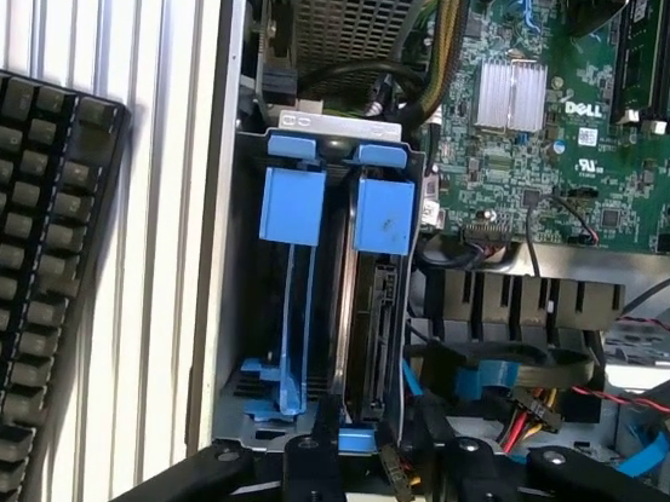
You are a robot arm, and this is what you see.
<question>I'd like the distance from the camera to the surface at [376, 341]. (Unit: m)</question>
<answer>0.184</answer>
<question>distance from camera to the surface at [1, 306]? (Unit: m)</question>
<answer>0.288</answer>
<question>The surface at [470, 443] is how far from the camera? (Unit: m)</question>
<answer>0.107</answer>
